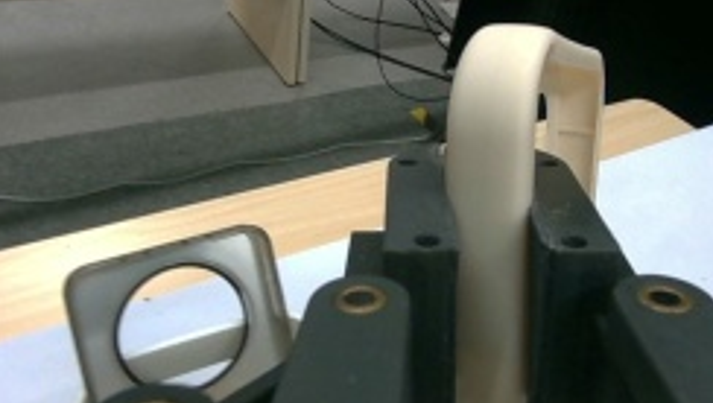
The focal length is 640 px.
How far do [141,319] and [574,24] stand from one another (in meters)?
1.35

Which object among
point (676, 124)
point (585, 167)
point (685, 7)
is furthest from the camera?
point (685, 7)

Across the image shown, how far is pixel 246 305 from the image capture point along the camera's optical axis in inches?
10.82

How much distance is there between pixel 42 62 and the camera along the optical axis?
1.89 m

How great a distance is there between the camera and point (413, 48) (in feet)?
7.09

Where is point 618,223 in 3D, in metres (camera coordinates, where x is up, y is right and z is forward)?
(-0.018, 0.215, 0.505)

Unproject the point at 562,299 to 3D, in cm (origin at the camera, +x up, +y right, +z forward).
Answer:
(-1.2, 2.6, 7.8)

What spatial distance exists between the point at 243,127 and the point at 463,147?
1.67 m

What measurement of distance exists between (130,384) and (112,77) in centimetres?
176.0

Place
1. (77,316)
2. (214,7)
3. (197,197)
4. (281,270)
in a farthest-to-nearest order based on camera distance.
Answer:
(214,7) > (197,197) > (281,270) > (77,316)

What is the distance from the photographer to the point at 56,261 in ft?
1.50

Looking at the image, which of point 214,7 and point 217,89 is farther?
point 214,7

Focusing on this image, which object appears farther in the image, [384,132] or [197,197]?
[384,132]

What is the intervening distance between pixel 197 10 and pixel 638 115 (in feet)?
6.11

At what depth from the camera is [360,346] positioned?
6.5 cm

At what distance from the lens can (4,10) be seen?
2.12 metres

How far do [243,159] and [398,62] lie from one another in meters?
0.71

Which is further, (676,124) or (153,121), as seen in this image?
(153,121)

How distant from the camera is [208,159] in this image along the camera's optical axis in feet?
5.25

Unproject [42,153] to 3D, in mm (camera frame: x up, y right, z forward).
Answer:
(117, -738, 1572)

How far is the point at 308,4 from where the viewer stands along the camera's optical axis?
5.726 ft

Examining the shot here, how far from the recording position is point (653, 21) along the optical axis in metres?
1.26

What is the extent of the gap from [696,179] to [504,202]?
0.56 meters
